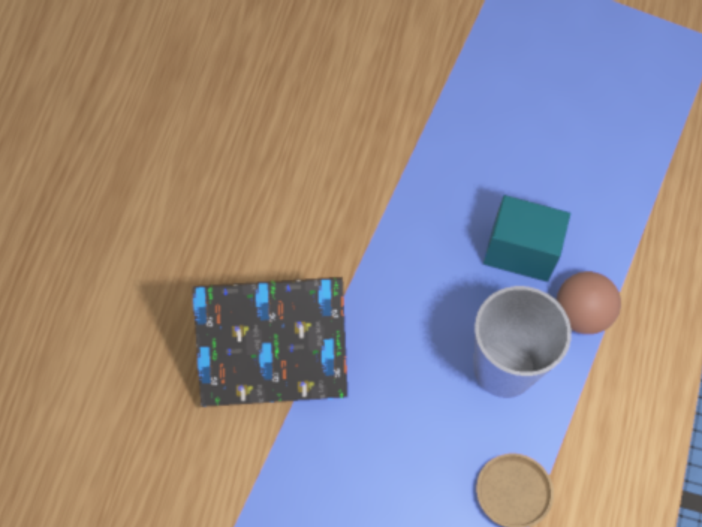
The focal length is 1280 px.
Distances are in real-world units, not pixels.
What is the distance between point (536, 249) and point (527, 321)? about 2.6 inches
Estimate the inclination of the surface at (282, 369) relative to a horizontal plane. about 37 deg
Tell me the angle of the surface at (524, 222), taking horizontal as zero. about 0 deg
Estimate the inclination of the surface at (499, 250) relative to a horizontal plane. about 90 deg
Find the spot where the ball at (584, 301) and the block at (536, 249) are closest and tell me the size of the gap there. about 0.5 inches
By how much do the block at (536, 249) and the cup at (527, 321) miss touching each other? about 2.2 inches
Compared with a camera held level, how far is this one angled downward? about 66 deg
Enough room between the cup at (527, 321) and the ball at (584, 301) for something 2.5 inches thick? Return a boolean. false
